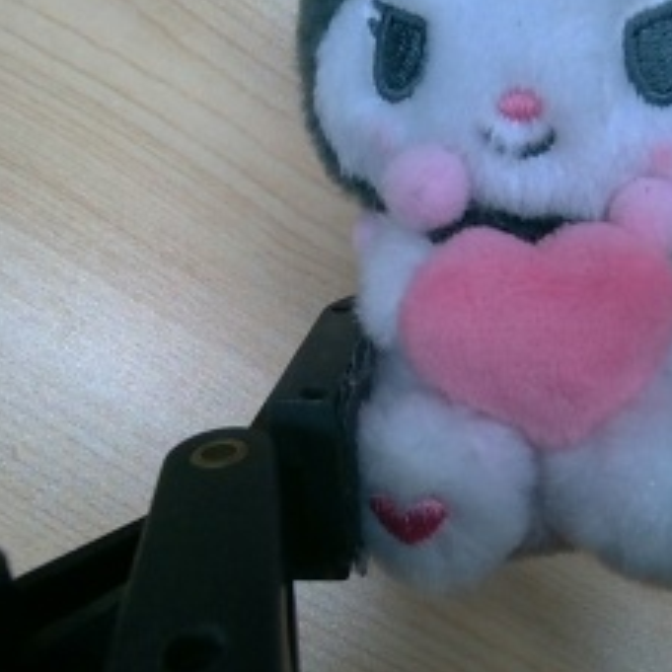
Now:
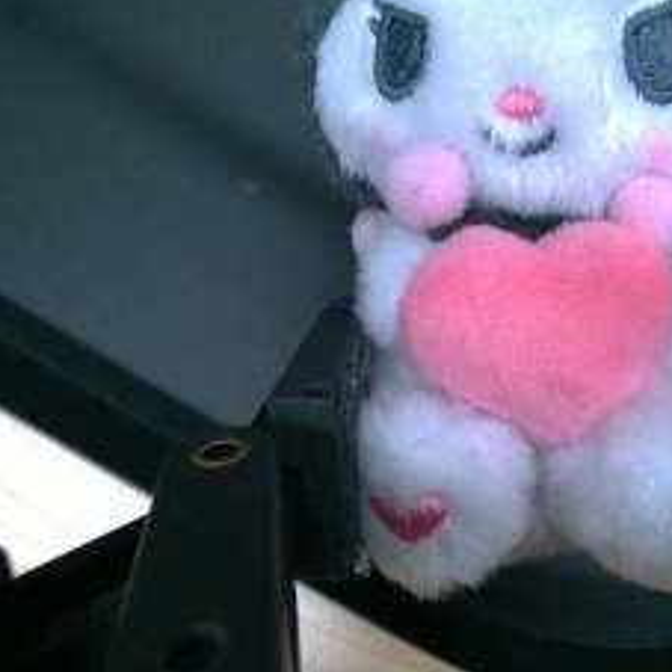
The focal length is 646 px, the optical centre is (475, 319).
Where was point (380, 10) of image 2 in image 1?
moved
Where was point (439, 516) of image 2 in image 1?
moved
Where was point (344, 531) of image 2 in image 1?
on the gripper
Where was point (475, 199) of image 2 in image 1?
moved
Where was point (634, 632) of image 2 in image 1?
out of view
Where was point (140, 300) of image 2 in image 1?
out of view
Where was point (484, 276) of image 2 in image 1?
moved
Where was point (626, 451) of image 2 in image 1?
moved
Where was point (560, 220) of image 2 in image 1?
moved
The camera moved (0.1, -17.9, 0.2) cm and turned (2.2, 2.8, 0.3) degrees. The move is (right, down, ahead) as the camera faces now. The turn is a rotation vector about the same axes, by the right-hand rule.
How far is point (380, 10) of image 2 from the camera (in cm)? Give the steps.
Match in image 1: it moved, so can't triangulate
Depth by eye ≈ 6.8 cm
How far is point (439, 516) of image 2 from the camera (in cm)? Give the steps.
Match in image 1: it moved, so can't triangulate
Depth by eye ≈ 6.0 cm
